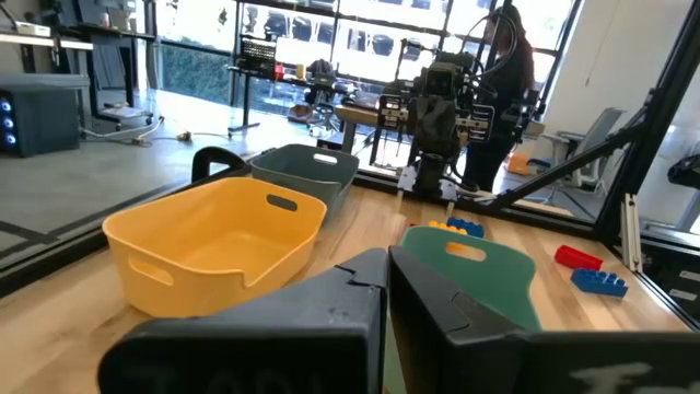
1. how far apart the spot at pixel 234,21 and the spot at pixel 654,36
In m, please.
4.17
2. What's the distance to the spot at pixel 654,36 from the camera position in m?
3.27
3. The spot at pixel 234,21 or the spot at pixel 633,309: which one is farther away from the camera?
spot at pixel 234,21
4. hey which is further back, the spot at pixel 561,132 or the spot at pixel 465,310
spot at pixel 561,132
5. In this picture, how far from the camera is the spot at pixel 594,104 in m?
3.49
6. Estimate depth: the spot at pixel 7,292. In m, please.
0.31
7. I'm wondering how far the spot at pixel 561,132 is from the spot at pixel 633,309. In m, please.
3.59
